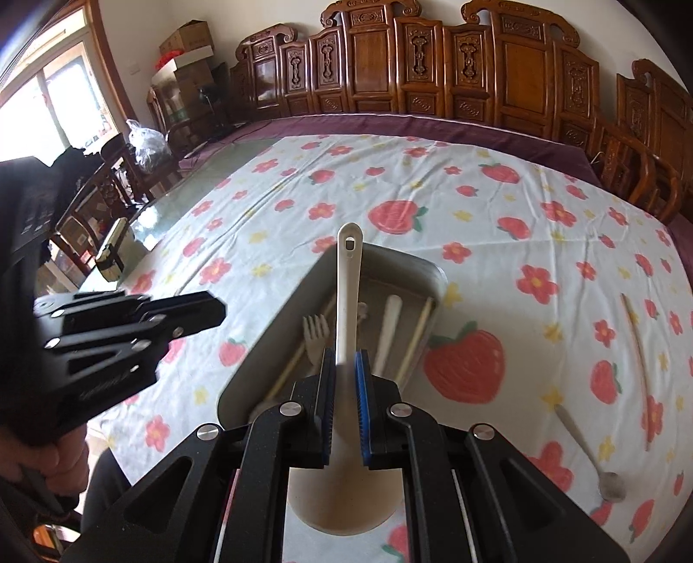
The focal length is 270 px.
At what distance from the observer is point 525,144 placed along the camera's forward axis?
69.1 cm

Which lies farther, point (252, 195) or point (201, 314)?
point (252, 195)

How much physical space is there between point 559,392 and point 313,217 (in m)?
0.390

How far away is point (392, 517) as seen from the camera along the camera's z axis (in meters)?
0.151

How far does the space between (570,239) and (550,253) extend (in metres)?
0.063

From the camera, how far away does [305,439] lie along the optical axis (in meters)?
0.071

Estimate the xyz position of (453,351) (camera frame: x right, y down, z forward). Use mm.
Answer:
(101, 55, 230)

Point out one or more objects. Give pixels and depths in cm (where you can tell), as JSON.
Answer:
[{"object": "large white ladle-like spoon", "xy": [349, 295], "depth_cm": 13.8}, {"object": "metal spoon", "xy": [585, 446]}, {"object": "tray", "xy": [276, 329], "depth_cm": 22.6}, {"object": "small box", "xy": [110, 256]}, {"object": "chopstick", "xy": [636, 341]}]

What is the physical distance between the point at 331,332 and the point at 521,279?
0.224m

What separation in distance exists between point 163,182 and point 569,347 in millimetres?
1986

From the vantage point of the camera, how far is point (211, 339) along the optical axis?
0.941ft

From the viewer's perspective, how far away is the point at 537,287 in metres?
0.249

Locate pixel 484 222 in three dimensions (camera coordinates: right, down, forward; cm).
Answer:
(19.2, -9.7, 32.5)

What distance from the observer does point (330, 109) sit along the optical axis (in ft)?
3.838

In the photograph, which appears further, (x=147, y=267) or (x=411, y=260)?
(x=147, y=267)

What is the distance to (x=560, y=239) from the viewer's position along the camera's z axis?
0.283 metres

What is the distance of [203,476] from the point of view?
49 millimetres
